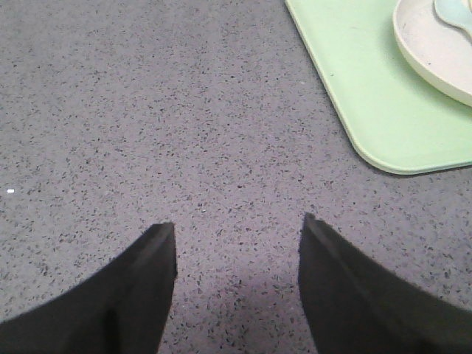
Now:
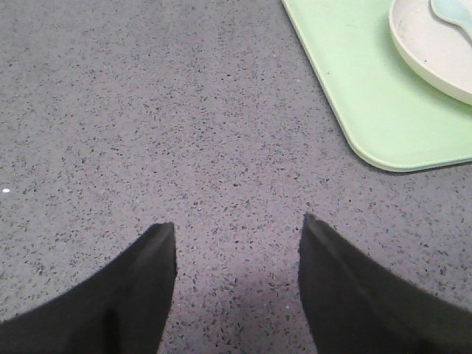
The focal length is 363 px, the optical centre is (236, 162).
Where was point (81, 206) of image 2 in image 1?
[85, 207]
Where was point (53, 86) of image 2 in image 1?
[57, 87]
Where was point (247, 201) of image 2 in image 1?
[251, 203]
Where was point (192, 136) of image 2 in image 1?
[196, 138]
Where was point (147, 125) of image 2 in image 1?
[152, 126]
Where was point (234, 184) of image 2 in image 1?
[238, 186]
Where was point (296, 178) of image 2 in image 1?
[300, 180]
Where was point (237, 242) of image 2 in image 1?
[241, 244]
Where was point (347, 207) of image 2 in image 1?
[352, 210]
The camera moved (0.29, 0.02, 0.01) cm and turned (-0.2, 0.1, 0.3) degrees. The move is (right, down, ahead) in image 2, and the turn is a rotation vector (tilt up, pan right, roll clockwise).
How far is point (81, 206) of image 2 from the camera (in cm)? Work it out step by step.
In image 1: (85, 207)
Lens distortion: small
Without the rotation = (85, 207) rotated by (0.2, -0.1, -0.3) degrees = (85, 207)
Parallax in x = 85 - 81 = 4 px, too small to triangulate
Depth: about 25.2 cm
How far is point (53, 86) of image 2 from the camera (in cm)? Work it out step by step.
In image 1: (57, 87)
Lens distortion: small
Without the rotation = (57, 87) rotated by (0.2, -0.1, -0.3) degrees = (56, 87)
Parallax in x = 56 - 53 = 3 px, too small to triangulate
Depth: about 31.9 cm
